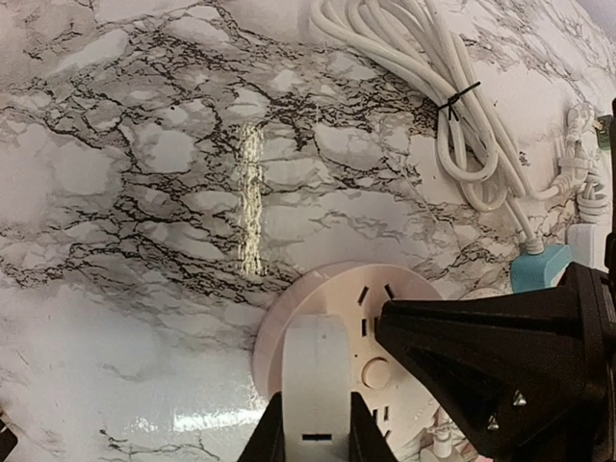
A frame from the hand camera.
From this vantage point, how far off is the point at (476, 311), in meters? 0.108
Locate the marble worktop with one point. (Use 'skip' if it's out of view.) (144, 192)
Can you measure the point at (224, 421) to the point at (114, 132), in meters? 0.152
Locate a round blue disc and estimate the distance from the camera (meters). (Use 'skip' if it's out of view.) skip
